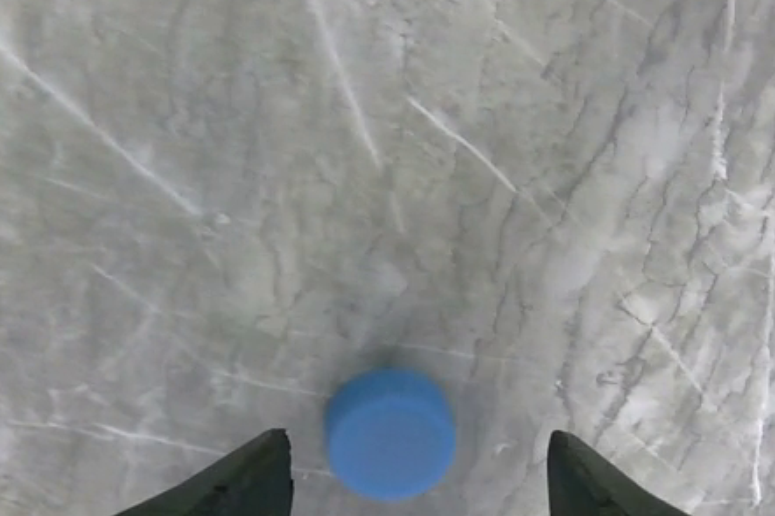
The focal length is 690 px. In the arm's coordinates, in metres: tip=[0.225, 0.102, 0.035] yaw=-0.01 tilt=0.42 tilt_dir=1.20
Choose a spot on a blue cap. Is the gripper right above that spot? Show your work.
Blue cap: pixel (390, 427)
Spot straight below the gripper: (408, 407)
Error right in the image ≈ -0.005 m
Error up in the image ≈ -0.005 m
Image right, in the arm's axes = (cos(yaw), sin(yaw)) = (cos(-0.01), sin(-0.01)) = (1.000, -0.010)
Image up, in the arm's axes = (-sin(yaw), cos(yaw)) = (0.010, 1.000)
Move = error right × image right + error up × image up = -0.005 × (1.000, -0.010) + (-0.005) × (0.010, 1.000) = (-0.005, -0.005) m
Target = tip + move = (0.225, 0.102) + (-0.005, -0.005) = (0.220, 0.097) m
Distance to move = √((-0.005)² + (-0.005)²) = 0.007 m
Lined up (within 0.02 m)? 0.007 < 0.02, so yes
